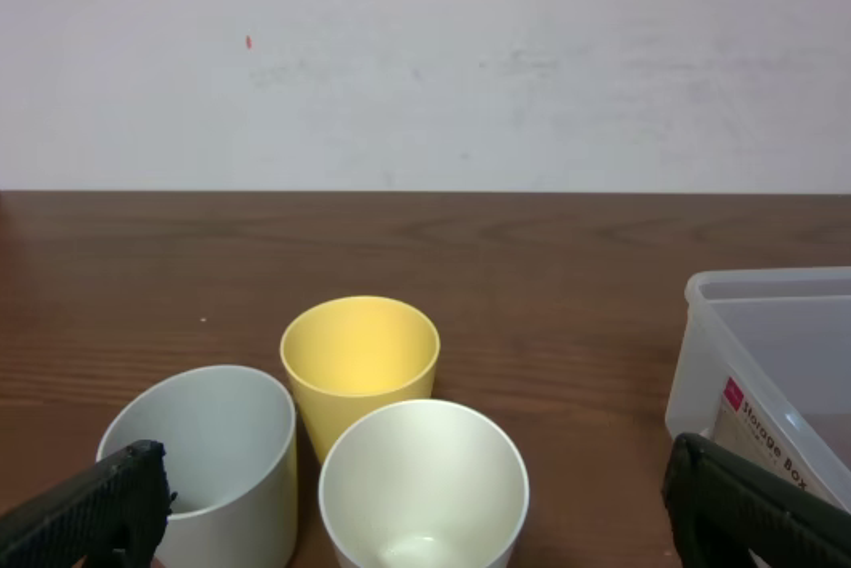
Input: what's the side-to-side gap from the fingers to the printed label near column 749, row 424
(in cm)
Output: right 14.6 centimeters
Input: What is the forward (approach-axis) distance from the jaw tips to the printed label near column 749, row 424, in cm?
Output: around 9.9 centimeters
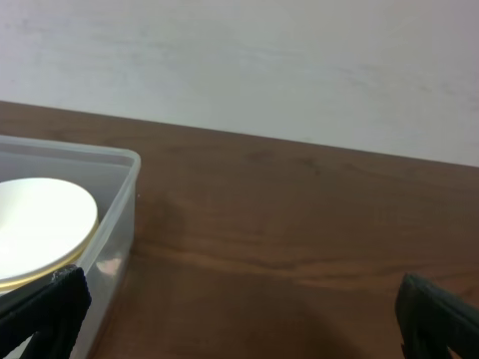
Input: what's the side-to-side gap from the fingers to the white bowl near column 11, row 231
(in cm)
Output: left 19.2 centimeters
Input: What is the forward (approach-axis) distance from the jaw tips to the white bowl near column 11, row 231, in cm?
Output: around 15.4 centimeters
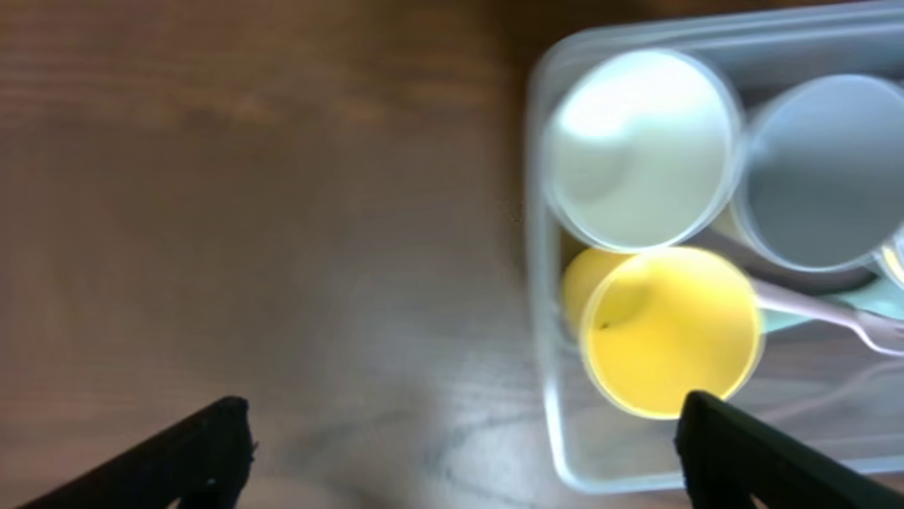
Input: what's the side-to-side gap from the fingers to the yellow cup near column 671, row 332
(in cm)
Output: right 10.7 centimeters
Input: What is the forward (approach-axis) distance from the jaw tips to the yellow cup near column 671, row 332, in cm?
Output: around 11.6 centimeters
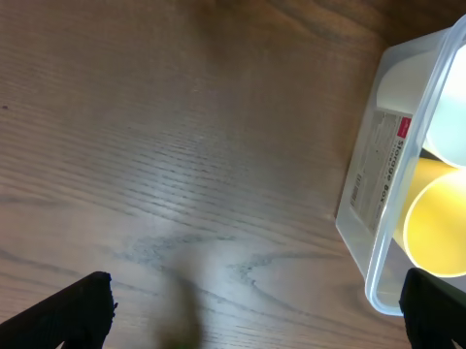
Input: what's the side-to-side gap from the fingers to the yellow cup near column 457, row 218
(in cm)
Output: right 15.3 centimeters
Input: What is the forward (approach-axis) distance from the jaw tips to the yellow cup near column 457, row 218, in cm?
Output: around 12.3 centimeters
